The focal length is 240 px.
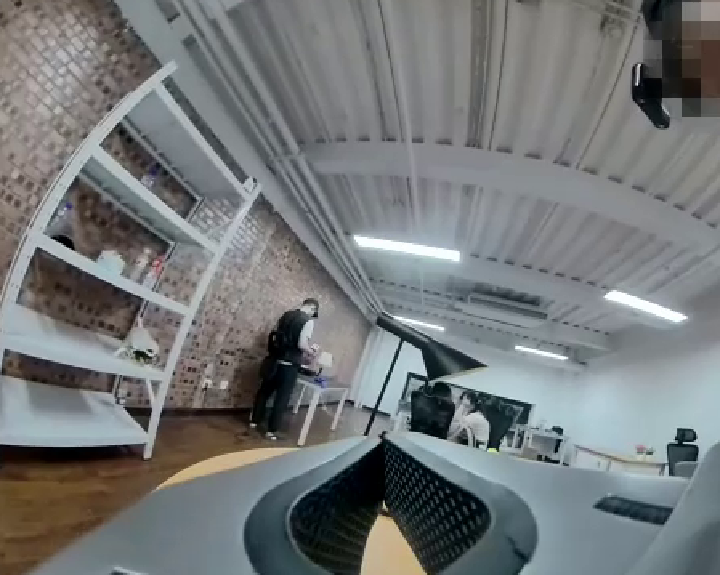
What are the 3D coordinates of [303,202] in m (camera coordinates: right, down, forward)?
(-0.658, -0.989, 2.768)

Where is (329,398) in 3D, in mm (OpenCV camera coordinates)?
(-621, 2131, 4423)

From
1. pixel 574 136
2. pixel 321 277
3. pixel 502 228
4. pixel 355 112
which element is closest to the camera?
pixel 574 136

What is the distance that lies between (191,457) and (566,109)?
12.013 ft

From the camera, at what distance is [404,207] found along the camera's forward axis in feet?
9.282

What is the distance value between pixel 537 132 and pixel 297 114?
2.116 m

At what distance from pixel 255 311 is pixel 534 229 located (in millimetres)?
3307

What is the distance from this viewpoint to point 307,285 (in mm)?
3613

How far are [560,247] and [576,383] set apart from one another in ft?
12.136

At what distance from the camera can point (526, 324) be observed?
3.648m

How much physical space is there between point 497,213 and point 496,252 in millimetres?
742

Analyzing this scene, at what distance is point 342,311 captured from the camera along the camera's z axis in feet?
15.832

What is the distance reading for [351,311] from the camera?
5.297 m

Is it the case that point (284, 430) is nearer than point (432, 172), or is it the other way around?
point (432, 172)

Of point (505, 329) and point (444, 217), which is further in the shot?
point (505, 329)

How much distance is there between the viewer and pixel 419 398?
2.123 m

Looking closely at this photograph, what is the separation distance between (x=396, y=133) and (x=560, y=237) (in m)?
2.080

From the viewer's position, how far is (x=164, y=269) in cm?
169.9

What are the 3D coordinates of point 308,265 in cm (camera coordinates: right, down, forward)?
(-75.3, -33.3, 356.1)

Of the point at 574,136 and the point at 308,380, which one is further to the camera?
the point at 308,380

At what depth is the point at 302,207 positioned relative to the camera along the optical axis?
3.027 meters

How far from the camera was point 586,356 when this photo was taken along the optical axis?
12.218ft

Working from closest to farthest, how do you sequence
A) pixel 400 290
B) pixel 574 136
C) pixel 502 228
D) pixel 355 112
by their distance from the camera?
1. pixel 574 136
2. pixel 355 112
3. pixel 502 228
4. pixel 400 290
